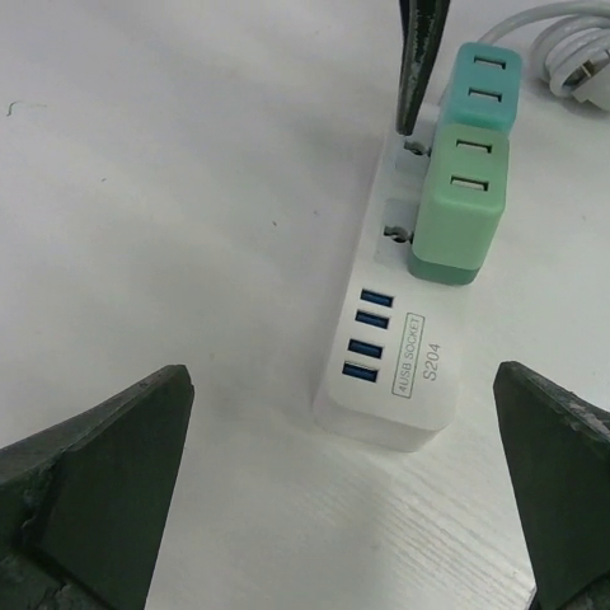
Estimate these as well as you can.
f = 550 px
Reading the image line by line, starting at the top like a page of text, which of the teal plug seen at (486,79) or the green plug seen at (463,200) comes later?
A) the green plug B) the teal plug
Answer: A) the green plug
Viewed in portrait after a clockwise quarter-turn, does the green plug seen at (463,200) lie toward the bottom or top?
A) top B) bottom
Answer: B) bottom
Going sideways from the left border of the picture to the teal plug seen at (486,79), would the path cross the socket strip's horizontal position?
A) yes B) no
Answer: A) yes
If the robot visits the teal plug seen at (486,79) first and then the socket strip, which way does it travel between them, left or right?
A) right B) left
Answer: B) left
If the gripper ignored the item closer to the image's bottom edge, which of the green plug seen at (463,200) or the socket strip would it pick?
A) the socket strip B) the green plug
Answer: B) the green plug
